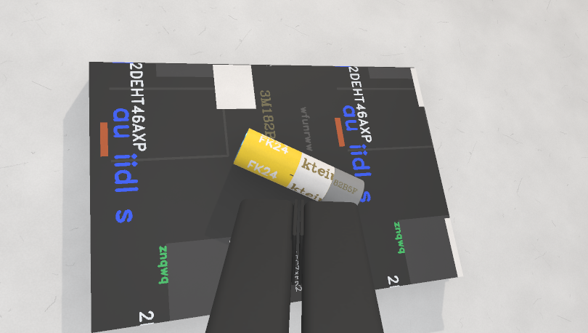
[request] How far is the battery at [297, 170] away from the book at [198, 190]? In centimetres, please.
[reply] 5.4 centimeters.
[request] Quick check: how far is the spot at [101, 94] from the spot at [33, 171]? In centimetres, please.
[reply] 5.2 centimeters.
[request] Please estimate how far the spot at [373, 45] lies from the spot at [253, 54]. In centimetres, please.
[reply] 8.9 centimeters.
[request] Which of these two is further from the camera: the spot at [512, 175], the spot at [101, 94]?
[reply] The spot at [512, 175].
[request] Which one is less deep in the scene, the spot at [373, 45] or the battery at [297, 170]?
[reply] The battery at [297, 170].
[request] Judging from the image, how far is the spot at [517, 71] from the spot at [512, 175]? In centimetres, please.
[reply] 8.9 centimeters.
